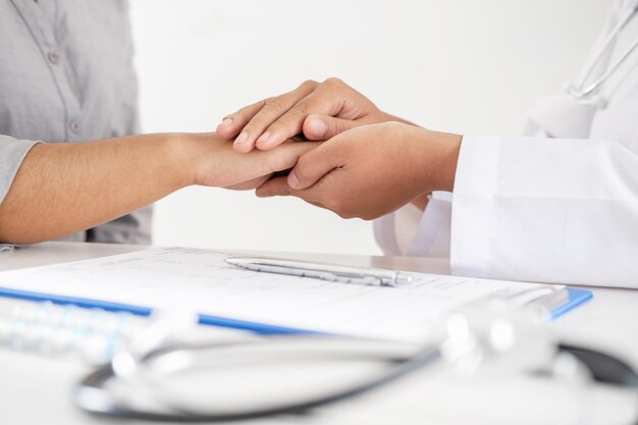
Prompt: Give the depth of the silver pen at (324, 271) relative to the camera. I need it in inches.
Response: 30.3 inches.

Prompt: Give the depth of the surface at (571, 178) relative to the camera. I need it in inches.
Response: 33.1 inches.

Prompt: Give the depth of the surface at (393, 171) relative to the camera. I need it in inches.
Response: 36.5 inches.

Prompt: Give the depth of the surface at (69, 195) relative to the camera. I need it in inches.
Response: 37.3 inches.

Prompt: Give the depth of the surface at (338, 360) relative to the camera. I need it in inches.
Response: 23.9 inches.

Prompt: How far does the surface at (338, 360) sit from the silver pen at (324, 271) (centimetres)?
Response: 16.9 centimetres.

